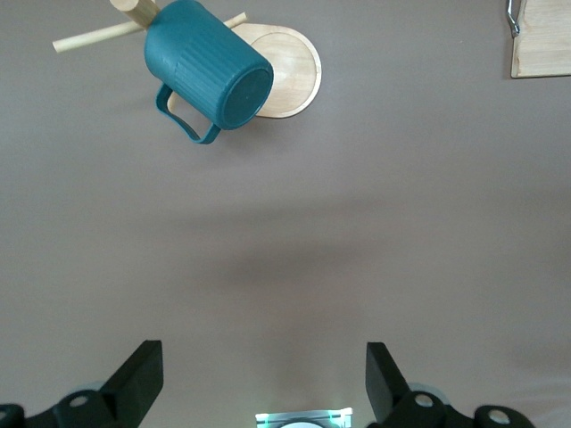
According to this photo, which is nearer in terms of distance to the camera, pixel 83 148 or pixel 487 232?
pixel 83 148

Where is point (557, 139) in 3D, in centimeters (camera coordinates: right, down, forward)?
(45.9, -13.4, 58.5)

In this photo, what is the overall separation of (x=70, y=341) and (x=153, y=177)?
36.5 centimetres

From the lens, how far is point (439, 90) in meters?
0.563

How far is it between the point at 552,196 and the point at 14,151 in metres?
0.928

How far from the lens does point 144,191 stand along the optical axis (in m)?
0.591

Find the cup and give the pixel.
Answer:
(210, 67)

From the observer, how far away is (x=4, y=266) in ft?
2.020

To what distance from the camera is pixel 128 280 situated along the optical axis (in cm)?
62.9

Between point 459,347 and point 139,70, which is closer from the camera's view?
point 139,70

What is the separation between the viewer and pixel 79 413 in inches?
3.84

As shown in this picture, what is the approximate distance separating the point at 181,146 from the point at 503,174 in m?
0.555

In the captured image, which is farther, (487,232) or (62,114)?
(487,232)

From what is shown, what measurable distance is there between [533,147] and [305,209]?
40.5cm

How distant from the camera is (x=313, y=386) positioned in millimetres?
691

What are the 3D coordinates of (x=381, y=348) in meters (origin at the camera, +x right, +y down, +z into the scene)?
(0.038, 0.054, 0.142)

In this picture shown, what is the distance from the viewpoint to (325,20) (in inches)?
21.05

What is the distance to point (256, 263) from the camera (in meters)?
0.627
